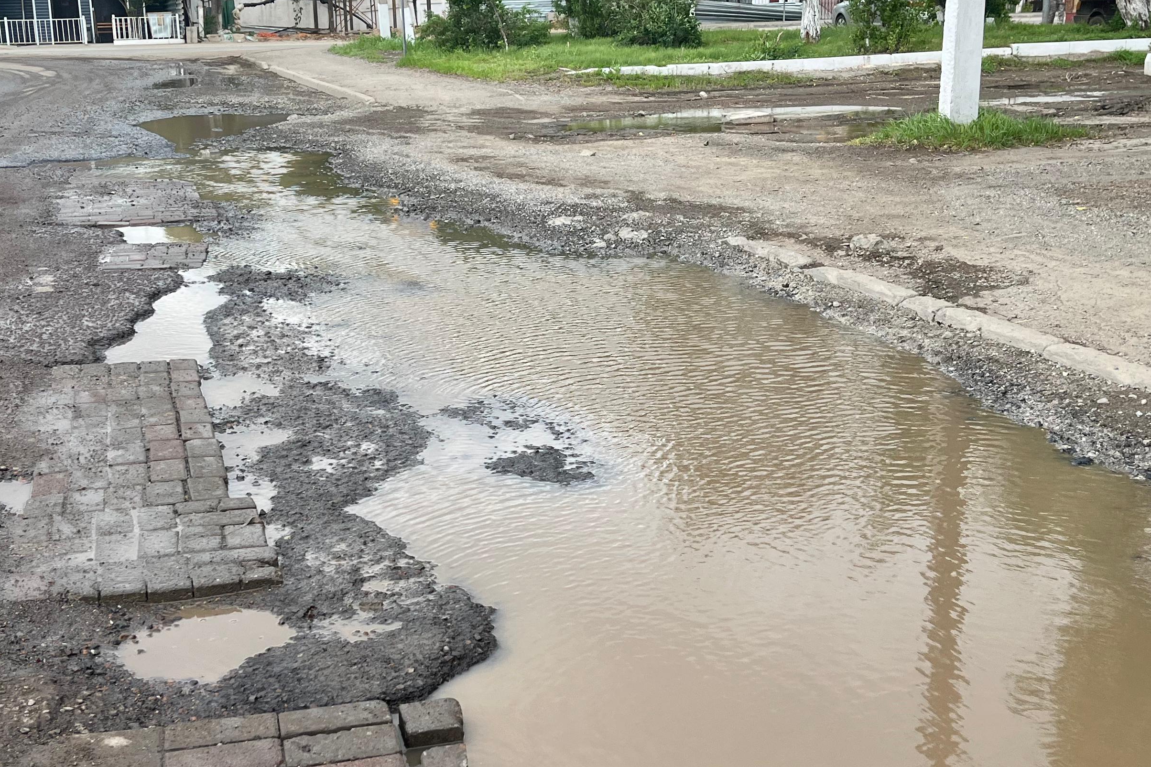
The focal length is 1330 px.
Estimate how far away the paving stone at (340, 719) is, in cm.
336.9
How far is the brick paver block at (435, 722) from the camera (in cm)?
336.1
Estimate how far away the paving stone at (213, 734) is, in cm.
332.8
